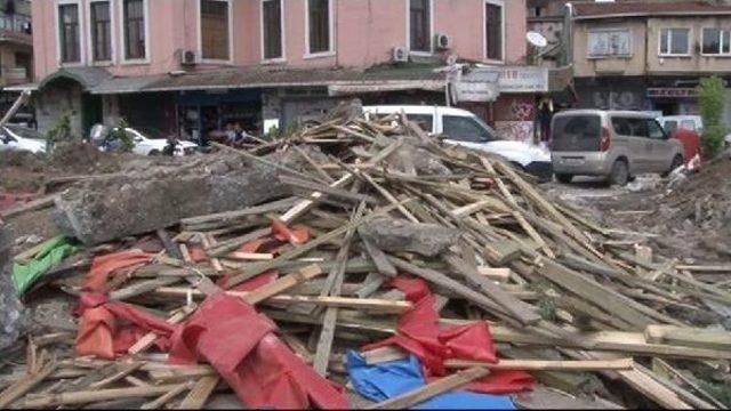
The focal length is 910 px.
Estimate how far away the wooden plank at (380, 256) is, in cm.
625.6
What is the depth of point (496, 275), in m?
6.484
